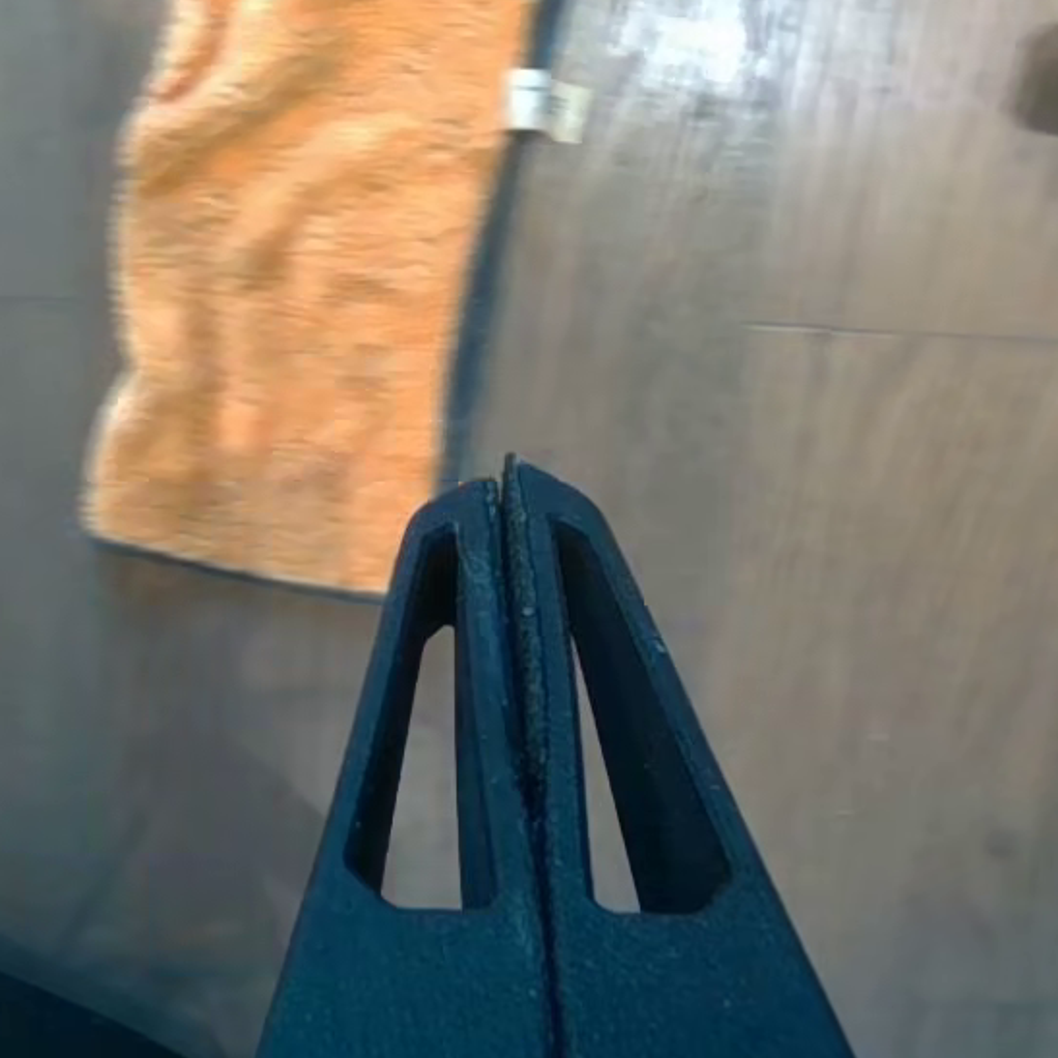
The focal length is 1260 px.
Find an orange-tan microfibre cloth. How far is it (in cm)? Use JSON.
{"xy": [314, 140], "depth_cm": 43.7}
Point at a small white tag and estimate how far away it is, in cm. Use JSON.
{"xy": [546, 101], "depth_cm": 42.8}
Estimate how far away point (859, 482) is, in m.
0.485
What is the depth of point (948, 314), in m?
0.462
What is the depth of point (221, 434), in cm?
47.5
